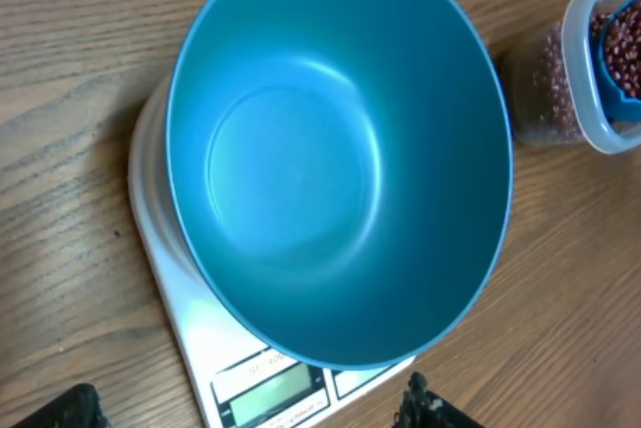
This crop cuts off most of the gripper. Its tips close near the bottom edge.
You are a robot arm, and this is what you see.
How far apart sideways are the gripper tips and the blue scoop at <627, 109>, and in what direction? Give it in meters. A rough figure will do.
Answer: right 0.26 m
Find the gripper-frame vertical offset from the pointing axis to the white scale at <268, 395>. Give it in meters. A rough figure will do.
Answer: down 0.11 m
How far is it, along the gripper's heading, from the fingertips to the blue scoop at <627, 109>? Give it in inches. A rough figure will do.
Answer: 10 in
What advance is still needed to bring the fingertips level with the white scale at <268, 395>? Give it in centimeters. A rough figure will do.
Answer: 12 cm
